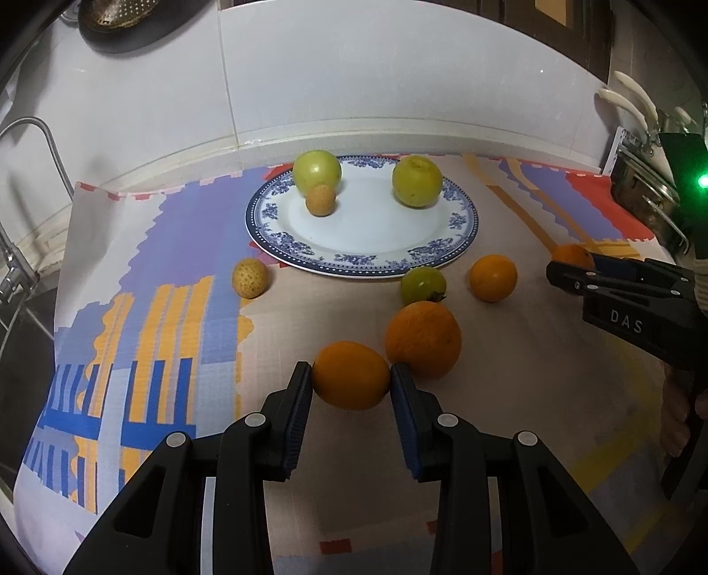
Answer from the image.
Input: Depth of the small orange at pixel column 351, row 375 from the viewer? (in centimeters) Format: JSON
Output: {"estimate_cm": 10.9}
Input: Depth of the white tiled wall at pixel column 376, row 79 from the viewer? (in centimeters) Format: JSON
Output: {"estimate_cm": 25.7}
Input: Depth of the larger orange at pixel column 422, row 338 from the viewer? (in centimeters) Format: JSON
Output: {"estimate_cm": 12.1}
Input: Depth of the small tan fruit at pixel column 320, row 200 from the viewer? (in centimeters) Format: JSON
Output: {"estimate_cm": 22.6}
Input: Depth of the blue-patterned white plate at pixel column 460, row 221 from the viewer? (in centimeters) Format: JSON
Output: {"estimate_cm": 22.4}
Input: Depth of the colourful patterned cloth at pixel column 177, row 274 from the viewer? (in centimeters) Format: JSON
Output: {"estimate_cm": 20.2}
